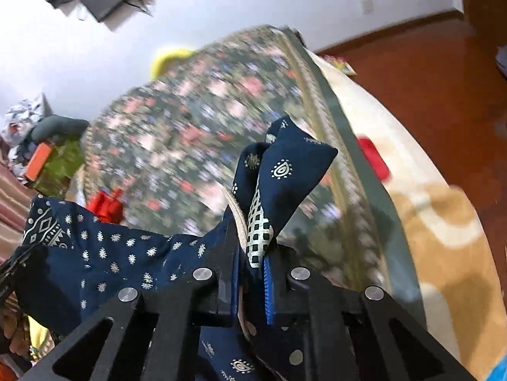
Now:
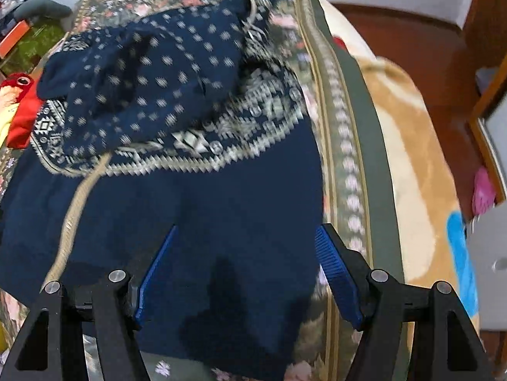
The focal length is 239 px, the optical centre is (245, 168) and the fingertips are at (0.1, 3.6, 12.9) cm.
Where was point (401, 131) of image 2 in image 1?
[452, 309]
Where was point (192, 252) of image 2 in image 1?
out of view
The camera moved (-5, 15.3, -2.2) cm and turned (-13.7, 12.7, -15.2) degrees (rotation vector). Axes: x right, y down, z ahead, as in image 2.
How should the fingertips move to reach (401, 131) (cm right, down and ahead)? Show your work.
Same point in image 1: (452, 309)
Lens distortion: too large to triangulate
Depth ≈ 20.8 cm
Right of the camera ≈ 16.3 cm
Down from the camera ≈ -3.8 cm
From the fingertips = (right, down, depth) − fingertips = (16.3, -3.8, 20.8) − (0.1, 3.6, 12.9) = (16.2, -7.4, 7.9) cm
Between the fingers? no
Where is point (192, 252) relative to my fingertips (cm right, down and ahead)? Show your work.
Same point in image 1: out of view, so can't triangulate
Depth ≈ 16.3 cm
Right of the camera ≈ -3.9 cm
Down from the camera ≈ 6.1 cm
From the fingertips = (right, down, depth) − fingertips = (-3.9, 6.1, 16.3) − (0.1, 3.6, 12.9) = (-4.0, 2.5, 3.4) cm
Between the fingers? no
